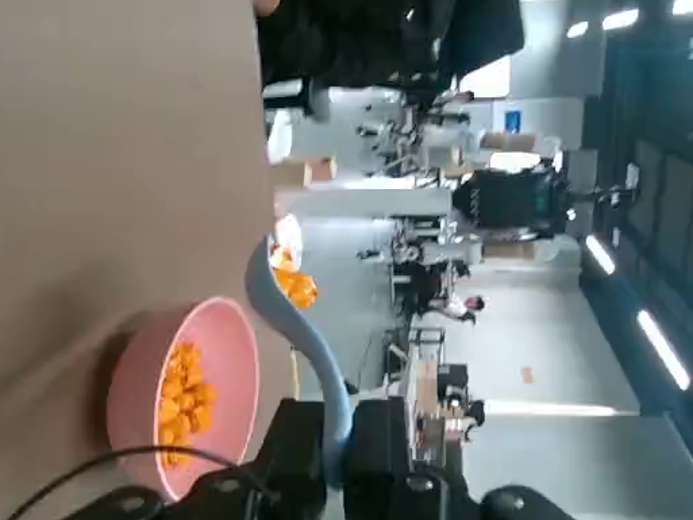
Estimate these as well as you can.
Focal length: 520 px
line length point (x=291, y=409) to point (x=54, y=443) (centimeters):
22.0
3D distance between point (x=2, y=49) and point (x=488, y=369) (centimeters):
696.0
closer to viewer point (x=291, y=409) vs point (x=54, y=443):
point (x=291, y=409)
more distant: point (x=58, y=239) or point (x=488, y=369):
point (x=488, y=369)
point (x=143, y=478) distance from point (x=58, y=239) (centimeters):
14.5
camera depth of point (x=143, y=478) (centimeters):
30.9
distance from camera to point (x=473, y=251) (centimeters):
222.1
